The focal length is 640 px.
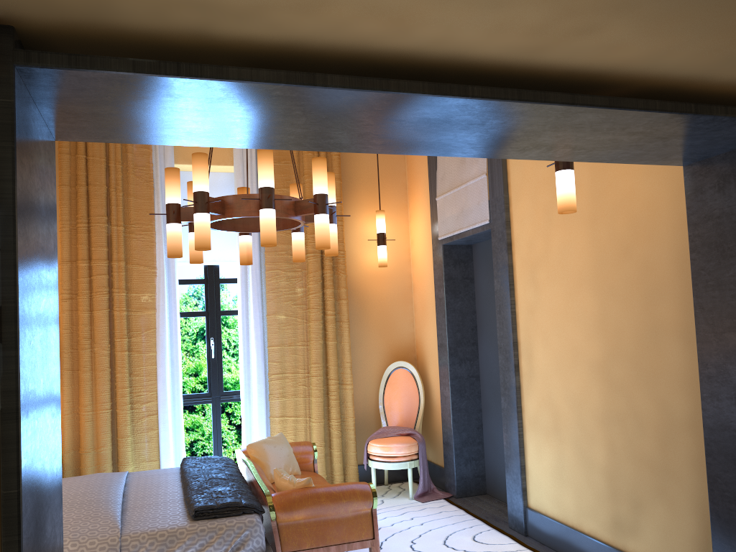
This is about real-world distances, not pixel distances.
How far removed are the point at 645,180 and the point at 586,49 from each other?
1754mm

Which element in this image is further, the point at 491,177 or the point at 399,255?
the point at 399,255

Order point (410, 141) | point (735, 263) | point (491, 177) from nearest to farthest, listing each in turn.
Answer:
point (410, 141)
point (735, 263)
point (491, 177)

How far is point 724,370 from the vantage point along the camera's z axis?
256cm

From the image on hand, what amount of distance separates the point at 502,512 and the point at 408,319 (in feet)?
6.70

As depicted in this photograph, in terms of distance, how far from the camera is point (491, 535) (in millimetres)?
4384

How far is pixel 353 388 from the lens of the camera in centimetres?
601

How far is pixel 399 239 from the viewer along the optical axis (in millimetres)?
6258

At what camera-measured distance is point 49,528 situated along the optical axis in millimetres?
1678

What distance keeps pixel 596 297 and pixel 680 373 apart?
0.70m

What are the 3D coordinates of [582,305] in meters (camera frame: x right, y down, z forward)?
(1.27, 0.09, 3.76)

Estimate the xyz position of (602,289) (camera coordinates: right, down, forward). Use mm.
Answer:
(1321, -1, 3587)

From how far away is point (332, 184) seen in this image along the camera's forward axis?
406 cm

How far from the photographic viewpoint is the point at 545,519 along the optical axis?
4.16m

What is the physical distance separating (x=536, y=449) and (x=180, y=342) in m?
3.07

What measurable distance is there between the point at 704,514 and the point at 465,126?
7.22 ft

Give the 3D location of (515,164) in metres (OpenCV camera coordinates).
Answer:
(1.02, -0.86, 4.42)

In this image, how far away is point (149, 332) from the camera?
17.5ft

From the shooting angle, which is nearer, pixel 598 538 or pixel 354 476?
pixel 598 538

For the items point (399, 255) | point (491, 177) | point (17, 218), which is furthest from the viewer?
point (399, 255)

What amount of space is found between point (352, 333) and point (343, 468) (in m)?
1.24

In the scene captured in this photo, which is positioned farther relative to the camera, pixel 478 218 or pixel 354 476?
pixel 354 476

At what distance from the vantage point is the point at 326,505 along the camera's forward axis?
3478 millimetres
